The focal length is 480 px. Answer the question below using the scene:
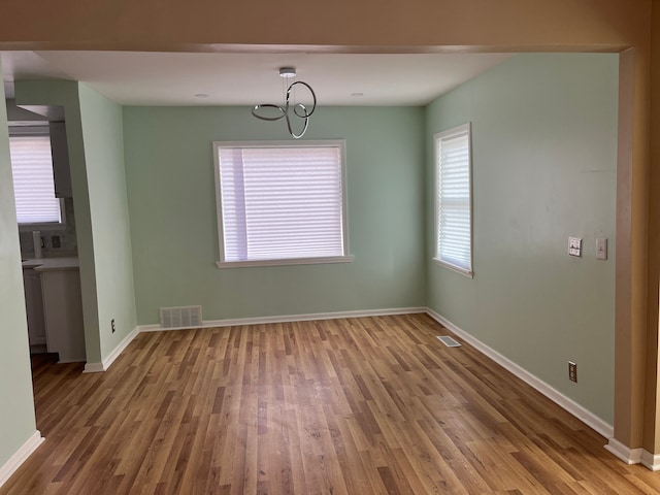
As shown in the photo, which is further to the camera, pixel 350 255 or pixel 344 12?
pixel 350 255

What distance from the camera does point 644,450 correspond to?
254 centimetres

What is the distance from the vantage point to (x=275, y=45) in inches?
85.6

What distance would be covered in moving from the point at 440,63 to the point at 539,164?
1.11 metres

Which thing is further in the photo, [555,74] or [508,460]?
[555,74]

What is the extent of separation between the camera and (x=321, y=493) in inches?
93.8

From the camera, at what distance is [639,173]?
2396mm

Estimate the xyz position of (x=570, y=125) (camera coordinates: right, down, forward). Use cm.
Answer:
(151, -77, 303)

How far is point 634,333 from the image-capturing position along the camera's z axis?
8.13ft

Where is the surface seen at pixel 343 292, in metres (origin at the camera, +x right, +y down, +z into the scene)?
(0.17, 0.53, 5.73)

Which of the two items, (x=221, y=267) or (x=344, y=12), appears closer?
(x=344, y=12)

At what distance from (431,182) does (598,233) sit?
2.81 metres

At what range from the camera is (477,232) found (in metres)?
4.39

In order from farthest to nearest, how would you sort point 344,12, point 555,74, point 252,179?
point 252,179 > point 555,74 > point 344,12

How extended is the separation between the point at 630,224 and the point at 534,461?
135 cm

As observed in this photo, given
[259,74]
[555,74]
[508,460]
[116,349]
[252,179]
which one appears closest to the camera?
[508,460]

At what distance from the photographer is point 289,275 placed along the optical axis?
5.62 metres

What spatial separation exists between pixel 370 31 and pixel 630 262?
173 centimetres

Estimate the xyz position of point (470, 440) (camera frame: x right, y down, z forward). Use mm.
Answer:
(832, 1143, 2848)

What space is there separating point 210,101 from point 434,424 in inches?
149

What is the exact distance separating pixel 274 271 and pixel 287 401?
2311 millimetres

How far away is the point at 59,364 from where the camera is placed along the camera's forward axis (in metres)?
4.39

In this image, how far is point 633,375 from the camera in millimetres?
2502
